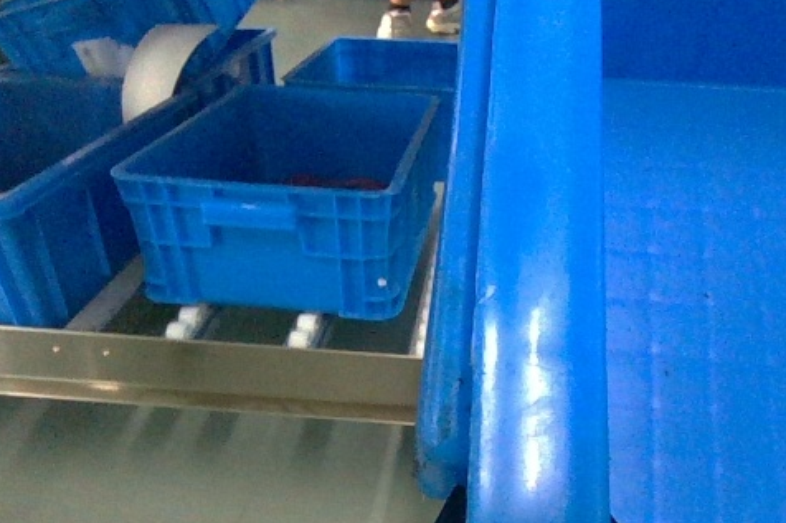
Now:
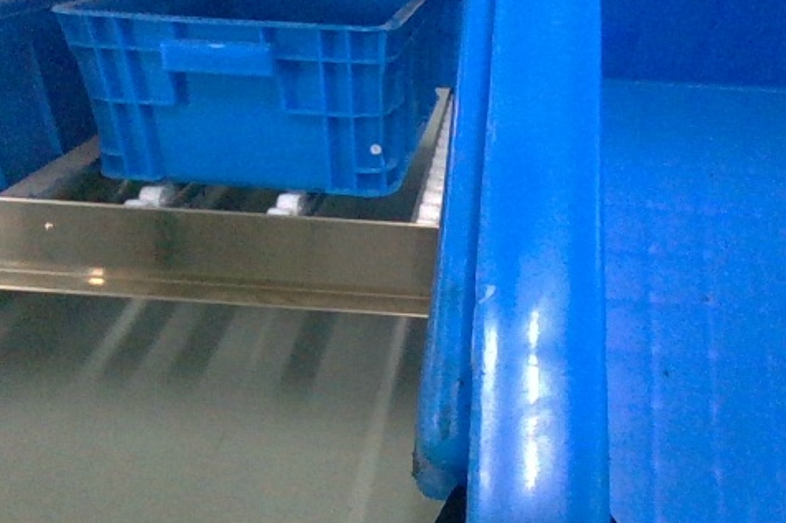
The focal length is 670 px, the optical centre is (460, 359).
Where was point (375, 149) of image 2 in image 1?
[381, 282]
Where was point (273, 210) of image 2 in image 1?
[293, 332]
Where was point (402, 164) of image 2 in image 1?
[404, 285]
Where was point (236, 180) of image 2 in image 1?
[261, 303]
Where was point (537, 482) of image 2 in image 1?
moved
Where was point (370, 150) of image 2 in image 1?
[377, 283]
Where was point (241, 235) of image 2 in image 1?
[267, 365]
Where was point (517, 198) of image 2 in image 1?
moved
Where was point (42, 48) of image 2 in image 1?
[91, 197]
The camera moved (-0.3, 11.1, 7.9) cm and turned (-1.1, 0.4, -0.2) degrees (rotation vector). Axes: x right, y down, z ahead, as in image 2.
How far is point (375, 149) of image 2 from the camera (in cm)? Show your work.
In image 1: (381, 282)
Lens distortion: small
With the camera's turn undone = (381, 282) rotated by (1.1, -0.4, 0.2) degrees = (376, 269)
Parallax in y = 269 − 149 = 120 px
Pixels from centre = 269 − 359 = -90 px
Depth = (focal length × move down − pixels from centre × move ahead) / parallax = (670 × 11.1 − (-90) × 7.9) / 120 = (7437 − (-711)) / 120 = 8148 / 120 = 67.9 cm
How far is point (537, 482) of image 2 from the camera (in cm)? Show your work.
In image 1: it moved, so can't triangulate
Estimated depth ≈ 7.2 cm
